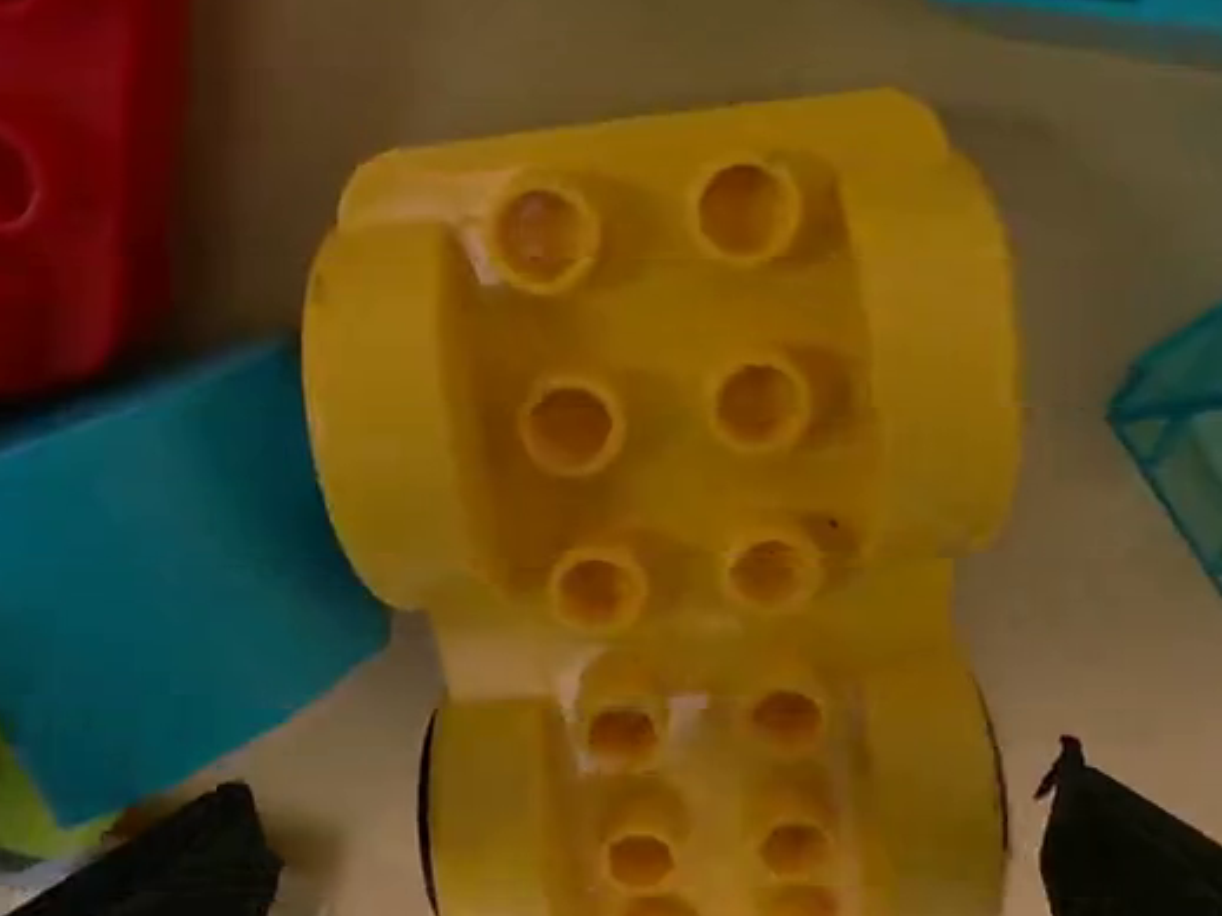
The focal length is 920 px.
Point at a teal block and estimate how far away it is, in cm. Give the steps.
Pixel: (140, 556)
Edges: (73, 410), (204, 765)
Size in pixels = sqrt((204 - 73)^2 + (765 - 410)^2) = 378 px
True size ≈ 3.4 cm
Distance from the camera = focal length * true size / size in pixels = 920 * 3.4 / 378 = 8.3 cm
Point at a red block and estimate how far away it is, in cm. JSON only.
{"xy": [20, 154], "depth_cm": 7.5}
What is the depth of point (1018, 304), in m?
0.102
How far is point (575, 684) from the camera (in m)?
0.093
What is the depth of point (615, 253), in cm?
7.8
